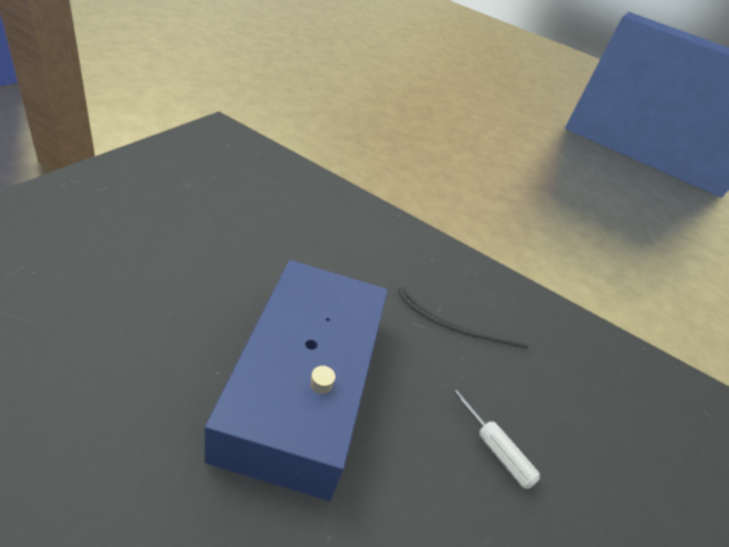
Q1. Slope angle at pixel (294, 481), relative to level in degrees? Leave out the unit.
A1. 90

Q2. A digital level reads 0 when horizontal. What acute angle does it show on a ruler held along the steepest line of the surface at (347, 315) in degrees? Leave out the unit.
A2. 0

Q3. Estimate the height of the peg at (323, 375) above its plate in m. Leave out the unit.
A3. 0.012

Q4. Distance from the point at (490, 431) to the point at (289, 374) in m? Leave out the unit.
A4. 0.193

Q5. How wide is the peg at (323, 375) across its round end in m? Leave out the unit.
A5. 0.018

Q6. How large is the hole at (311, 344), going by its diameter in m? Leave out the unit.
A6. 0.012

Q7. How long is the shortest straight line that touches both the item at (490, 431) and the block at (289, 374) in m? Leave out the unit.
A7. 0.090

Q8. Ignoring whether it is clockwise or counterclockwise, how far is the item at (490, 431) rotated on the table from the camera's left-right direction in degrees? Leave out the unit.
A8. 55

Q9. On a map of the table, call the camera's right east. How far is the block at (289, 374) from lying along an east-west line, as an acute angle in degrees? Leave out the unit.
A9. 78

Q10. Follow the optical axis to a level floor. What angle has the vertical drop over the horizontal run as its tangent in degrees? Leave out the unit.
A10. 41

